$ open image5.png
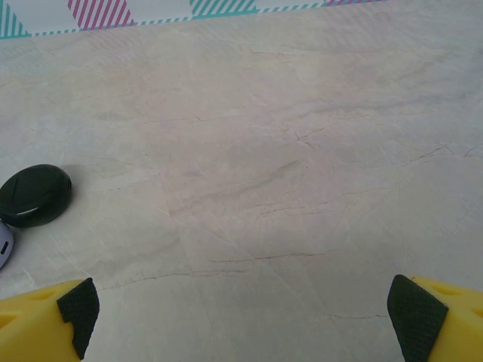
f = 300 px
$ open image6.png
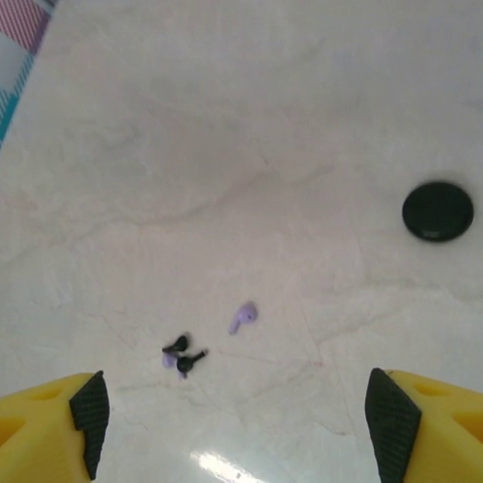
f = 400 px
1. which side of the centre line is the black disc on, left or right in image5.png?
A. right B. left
B
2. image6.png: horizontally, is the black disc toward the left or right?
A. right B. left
A
